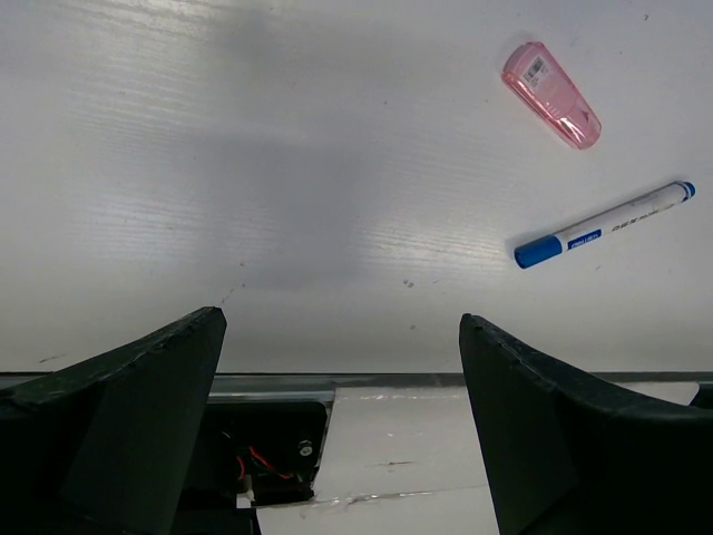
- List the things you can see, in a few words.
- Pink translucent item, capped marker, white surface, black gripper fingers, red wires
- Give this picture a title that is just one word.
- Stationery
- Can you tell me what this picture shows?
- Two black gripper fingers reach over a white surface where a small pink plastic item and a blue-capped marker are lying.
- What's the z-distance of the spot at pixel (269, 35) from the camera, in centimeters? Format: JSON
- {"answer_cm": 22.4}
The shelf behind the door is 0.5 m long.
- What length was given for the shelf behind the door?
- The shelf behind the door is 0.5 m long.
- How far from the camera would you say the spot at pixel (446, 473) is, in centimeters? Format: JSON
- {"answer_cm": 43.7}
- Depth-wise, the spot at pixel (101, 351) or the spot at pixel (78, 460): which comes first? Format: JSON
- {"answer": "spot at pixel (78, 460)"}
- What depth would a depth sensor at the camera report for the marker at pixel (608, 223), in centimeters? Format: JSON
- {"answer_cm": 32.2}
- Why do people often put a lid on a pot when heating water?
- A lid traps heat, so the water boils faster.
